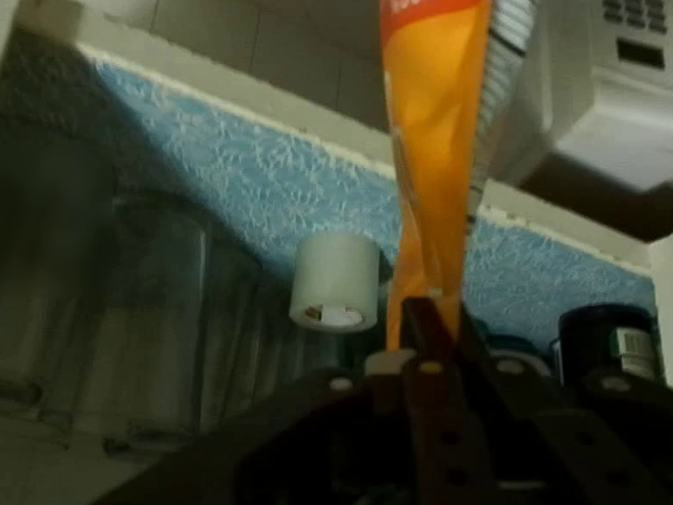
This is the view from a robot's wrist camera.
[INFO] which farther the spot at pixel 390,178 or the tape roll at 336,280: the tape roll at 336,280
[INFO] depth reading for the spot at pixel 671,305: 419 millimeters
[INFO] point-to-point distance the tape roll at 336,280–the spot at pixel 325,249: 22 millimeters
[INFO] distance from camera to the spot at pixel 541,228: 385 millimeters
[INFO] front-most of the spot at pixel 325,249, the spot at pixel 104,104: the spot at pixel 104,104
